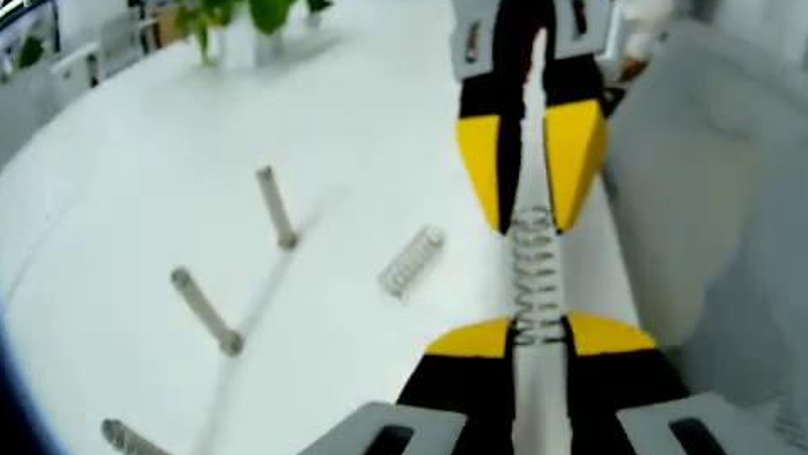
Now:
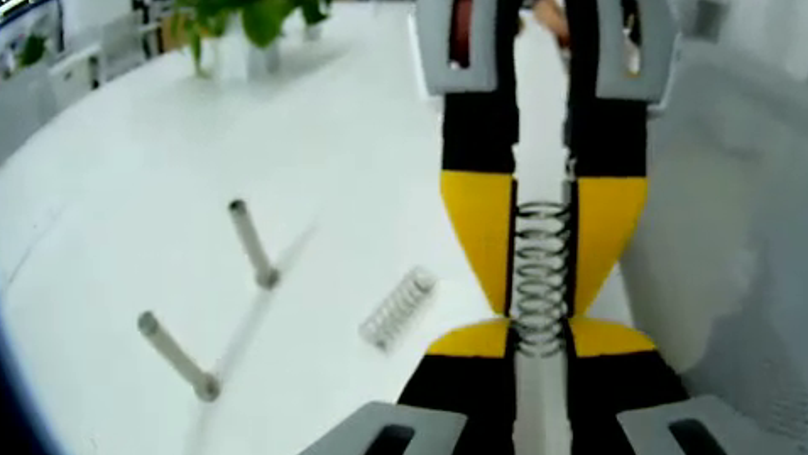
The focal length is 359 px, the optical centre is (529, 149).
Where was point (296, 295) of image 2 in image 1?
[316, 256]
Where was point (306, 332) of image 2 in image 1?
[328, 288]
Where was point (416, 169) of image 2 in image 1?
[426, 137]
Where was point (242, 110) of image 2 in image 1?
[252, 94]
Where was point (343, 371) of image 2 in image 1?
[364, 320]
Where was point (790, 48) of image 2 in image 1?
[785, 33]
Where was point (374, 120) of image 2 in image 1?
[382, 100]
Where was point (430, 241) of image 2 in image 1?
[440, 204]
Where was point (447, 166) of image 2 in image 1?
[468, 116]
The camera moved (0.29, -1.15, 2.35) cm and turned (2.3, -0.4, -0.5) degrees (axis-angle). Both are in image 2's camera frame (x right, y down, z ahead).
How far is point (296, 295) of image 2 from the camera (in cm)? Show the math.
Match in image 1: (316, 256)
Lens distortion: too large to triangulate
Depth ≈ 16.4 cm
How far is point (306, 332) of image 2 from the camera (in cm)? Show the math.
Match in image 1: (328, 288)
Lens distortion: too large to triangulate
Depth ≈ 14.4 cm
